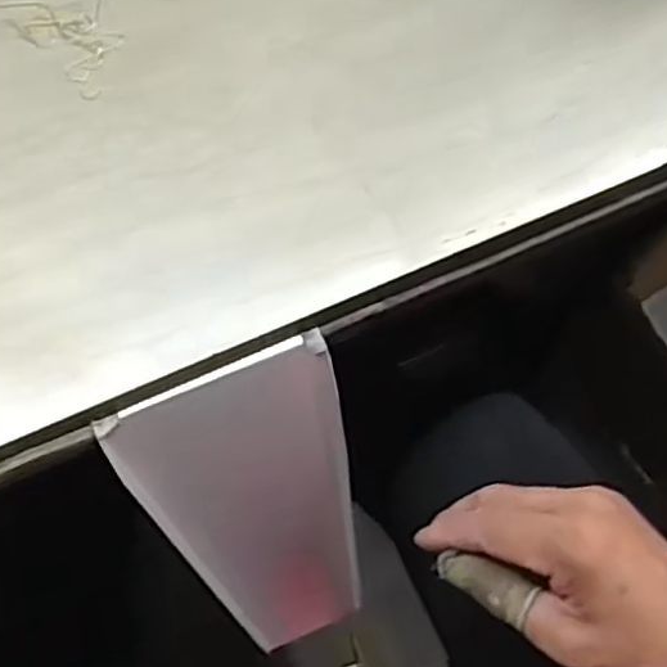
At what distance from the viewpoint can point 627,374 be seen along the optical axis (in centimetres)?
79.0

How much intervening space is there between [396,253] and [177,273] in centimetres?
11.1

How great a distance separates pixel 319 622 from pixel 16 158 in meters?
0.30

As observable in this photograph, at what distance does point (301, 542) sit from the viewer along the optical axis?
17.21 inches

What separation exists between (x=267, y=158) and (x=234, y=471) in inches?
6.48

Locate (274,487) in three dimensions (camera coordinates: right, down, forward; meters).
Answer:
(-0.031, 0.079, 0.426)

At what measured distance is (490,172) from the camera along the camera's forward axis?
425 mm

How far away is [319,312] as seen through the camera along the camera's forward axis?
0.40 m

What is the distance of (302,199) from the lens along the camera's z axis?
41.8 cm

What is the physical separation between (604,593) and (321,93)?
282mm

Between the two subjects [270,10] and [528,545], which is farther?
[270,10]

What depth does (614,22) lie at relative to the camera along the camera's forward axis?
0.47m

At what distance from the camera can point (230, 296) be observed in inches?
15.83

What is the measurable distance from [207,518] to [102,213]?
168mm

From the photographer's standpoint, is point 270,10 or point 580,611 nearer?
point 580,611

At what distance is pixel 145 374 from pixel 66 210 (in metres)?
0.10

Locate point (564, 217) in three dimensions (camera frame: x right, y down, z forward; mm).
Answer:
(121, -61, 424)

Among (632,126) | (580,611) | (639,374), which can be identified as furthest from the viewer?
(639,374)

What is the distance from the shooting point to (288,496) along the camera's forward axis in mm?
429

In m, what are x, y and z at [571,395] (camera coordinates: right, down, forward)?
(0.244, 0.062, 0.853)

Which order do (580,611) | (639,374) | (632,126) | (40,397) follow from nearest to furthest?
(580,611) < (40,397) < (632,126) < (639,374)

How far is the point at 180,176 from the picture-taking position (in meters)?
0.43

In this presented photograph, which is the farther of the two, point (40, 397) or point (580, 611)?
point (40, 397)
